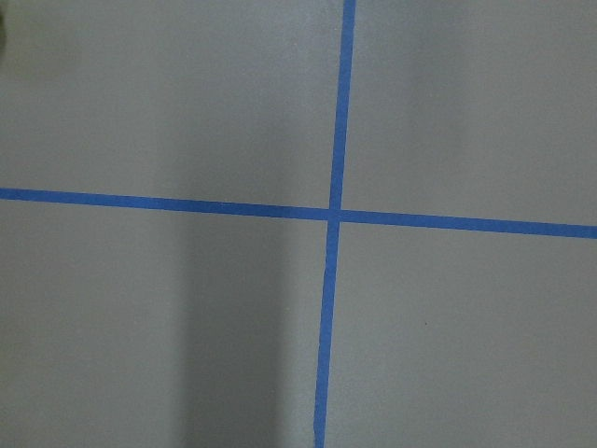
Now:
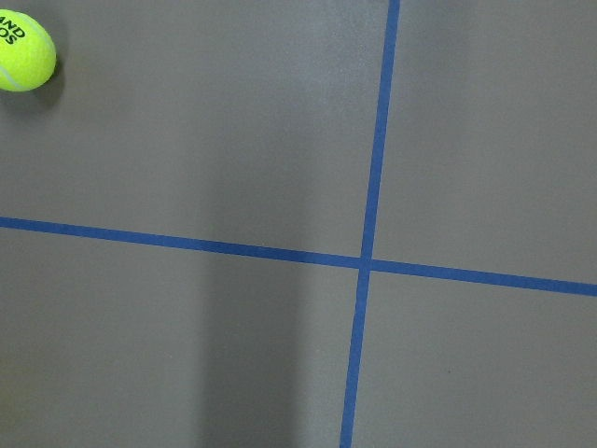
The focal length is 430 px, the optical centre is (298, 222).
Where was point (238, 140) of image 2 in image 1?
[194, 90]
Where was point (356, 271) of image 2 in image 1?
[325, 222]
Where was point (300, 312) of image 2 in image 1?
[269, 268]
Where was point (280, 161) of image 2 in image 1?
[240, 110]
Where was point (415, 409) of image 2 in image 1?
[391, 362]
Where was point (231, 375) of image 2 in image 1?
[200, 337]
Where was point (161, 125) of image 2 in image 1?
[112, 77]
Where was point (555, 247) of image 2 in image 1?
[532, 188]
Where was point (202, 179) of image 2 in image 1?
[159, 133]
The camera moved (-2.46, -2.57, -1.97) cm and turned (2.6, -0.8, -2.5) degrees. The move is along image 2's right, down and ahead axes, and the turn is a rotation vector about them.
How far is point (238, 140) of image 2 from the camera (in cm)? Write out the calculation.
Same point in image 1: (194, 90)
Lens distortion: small
Corrected for the turn = (194, 90) rotated by (-2.6, 0.8, 2.5) degrees = (207, 107)
Parallax in y = 107 − 140 = -33 px
Pixels from centre = 107 − 222 = -115 px
Depth = (focal length × move down − pixels from centre × move ahead) ÷ parallax = (430 × (-2.57) − (-115) × (-1.97)) ÷ (-33) = (-1105.1 − 226.55) ÷ (-33) = -1331.65 ÷ (-33) = 40.4 cm
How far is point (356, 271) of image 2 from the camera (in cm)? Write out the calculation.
Same point in image 1: (325, 222)
Lens distortion: small
Corrected for the turn = (325, 222) rotated by (-2.6, 0.8, 2.5) degrees = (331, 243)
Parallax in y = 243 − 271 = -28 px
Pixels from centre = 243 − 222 = 21 px
Depth = (focal length × move down − pixels from centre × move ahead) ÷ parallax = (430 × (-2.57) − 21 × (-1.97)) ÷ (-28) = (-1105.1 − (-41.37)) ÷ (-28) = -1063.73 ÷ (-28) = 38.0 cm
